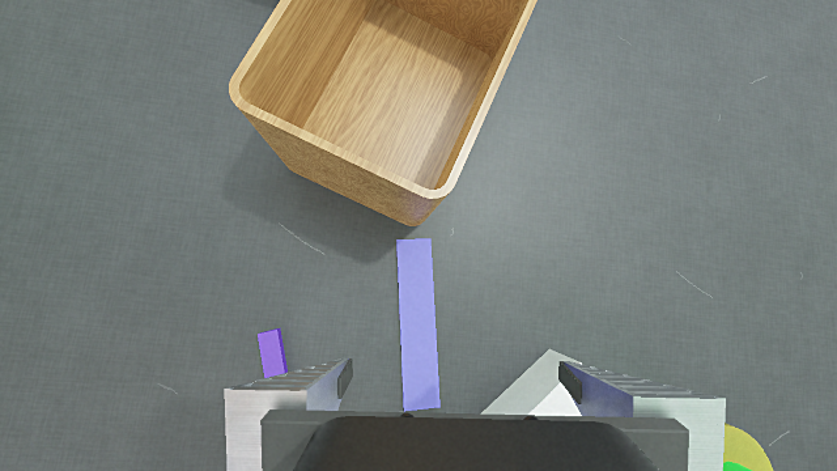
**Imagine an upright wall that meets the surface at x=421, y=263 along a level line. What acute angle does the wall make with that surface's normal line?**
0 degrees

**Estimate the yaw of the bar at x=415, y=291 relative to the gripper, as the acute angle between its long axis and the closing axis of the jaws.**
87 degrees

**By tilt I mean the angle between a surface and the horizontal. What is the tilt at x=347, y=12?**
90 degrees

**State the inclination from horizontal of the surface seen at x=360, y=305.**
0 degrees

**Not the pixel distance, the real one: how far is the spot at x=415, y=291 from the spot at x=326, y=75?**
18 cm

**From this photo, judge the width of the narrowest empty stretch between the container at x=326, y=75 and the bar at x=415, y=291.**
1 cm

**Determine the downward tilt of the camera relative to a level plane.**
79 degrees

